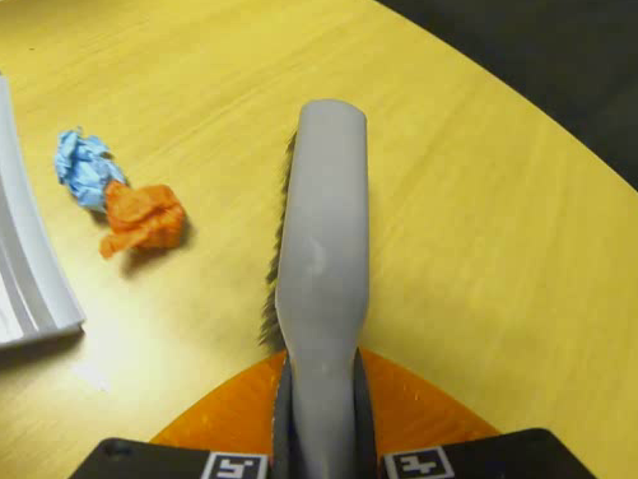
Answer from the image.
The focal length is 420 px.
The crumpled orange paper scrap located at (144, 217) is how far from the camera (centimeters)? About 17.0 centimetres from the camera.
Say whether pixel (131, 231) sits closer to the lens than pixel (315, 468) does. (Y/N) N.
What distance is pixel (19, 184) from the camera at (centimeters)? The camera is 17.5 centimetres from pixel (19, 184).
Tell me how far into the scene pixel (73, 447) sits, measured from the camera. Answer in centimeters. Approximately 13.2 centimetres.
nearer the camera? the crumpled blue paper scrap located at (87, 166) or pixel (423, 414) Pixel (423, 414) is closest.
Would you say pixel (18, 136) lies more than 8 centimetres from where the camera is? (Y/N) Y.
